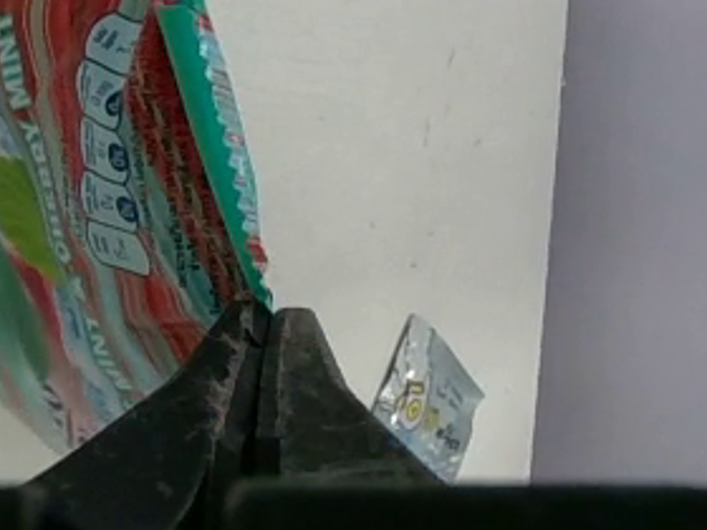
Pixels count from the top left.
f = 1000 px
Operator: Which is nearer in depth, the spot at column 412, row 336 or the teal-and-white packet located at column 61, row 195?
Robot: The teal-and-white packet located at column 61, row 195.
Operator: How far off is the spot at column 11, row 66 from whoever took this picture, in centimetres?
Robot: 17 centimetres.
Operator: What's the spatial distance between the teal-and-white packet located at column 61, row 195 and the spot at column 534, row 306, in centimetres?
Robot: 53 centimetres.
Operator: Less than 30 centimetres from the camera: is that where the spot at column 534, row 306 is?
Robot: No.
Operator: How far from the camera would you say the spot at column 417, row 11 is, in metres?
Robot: 0.49 metres.
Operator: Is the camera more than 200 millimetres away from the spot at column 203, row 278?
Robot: No.
